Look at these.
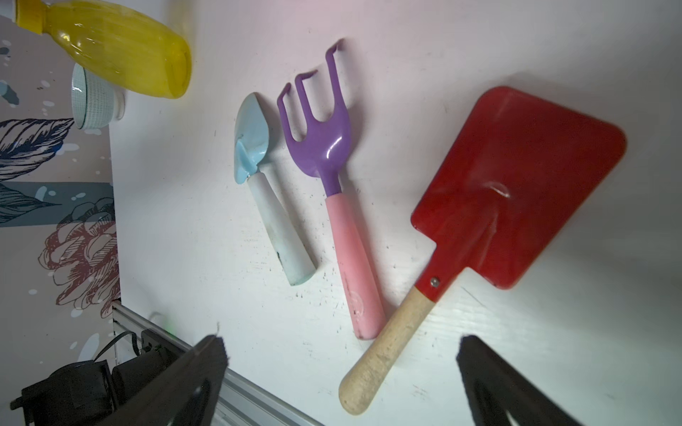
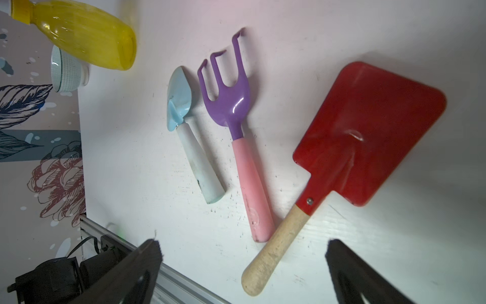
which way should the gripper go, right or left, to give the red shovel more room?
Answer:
left
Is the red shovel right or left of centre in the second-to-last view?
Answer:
right
